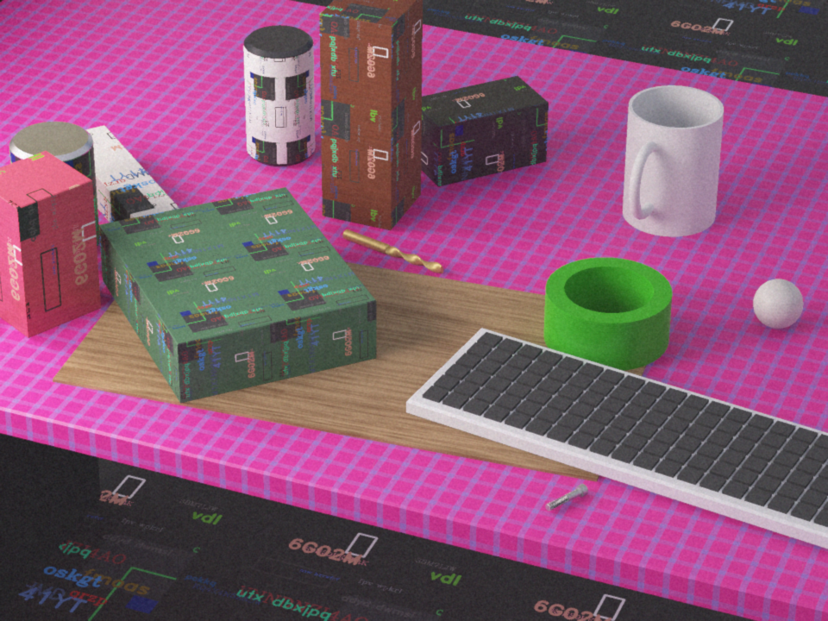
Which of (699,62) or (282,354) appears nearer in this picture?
(282,354)

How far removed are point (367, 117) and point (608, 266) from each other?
268 millimetres

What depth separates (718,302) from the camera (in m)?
2.247

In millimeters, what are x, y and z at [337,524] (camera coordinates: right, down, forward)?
(-96, 271, 3224)

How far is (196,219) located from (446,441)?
34.0 cm

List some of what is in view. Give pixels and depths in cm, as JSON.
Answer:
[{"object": "bolt", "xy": [568, 497], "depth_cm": 198.7}]

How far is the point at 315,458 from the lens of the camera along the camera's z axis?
80.34 inches

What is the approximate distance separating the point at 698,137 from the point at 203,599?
1.076m

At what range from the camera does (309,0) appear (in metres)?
4.544

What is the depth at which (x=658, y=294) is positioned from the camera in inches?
85.04

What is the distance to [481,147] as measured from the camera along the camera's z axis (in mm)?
2419

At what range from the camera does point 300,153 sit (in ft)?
8.030

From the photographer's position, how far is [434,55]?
2658 millimetres

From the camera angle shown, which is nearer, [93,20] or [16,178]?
[16,178]

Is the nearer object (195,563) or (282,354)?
(282,354)

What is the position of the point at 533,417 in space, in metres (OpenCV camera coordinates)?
(0.097, 0.087, 2.062)

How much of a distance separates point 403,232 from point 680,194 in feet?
0.838

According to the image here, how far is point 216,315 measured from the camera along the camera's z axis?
2108 mm
